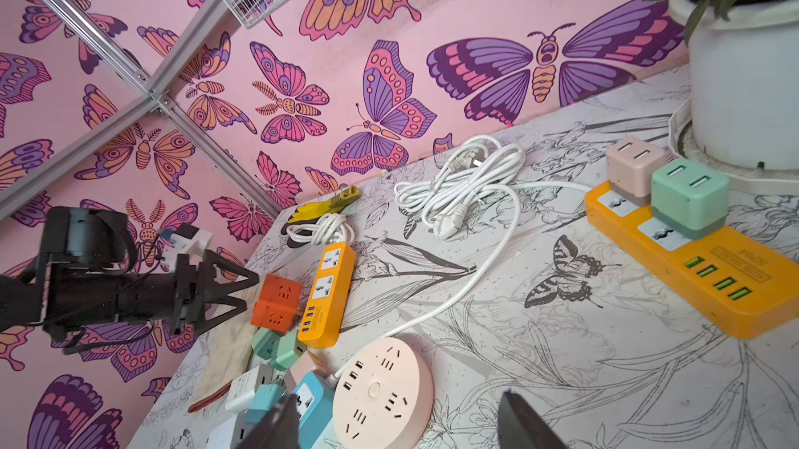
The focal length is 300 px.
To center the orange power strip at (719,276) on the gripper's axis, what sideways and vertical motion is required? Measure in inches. 8.8 in right, 1.0 in down
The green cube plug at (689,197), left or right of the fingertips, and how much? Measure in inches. 8.1 in right
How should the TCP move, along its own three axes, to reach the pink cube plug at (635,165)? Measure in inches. 7.7 in right, 1.2 in up, 7.4 in forward
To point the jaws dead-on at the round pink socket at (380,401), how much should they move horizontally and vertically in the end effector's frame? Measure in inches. 0.8 in left, 7.0 in down
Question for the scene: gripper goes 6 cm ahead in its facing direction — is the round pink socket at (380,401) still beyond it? Yep
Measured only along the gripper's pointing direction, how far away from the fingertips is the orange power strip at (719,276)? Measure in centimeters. 11.8 cm
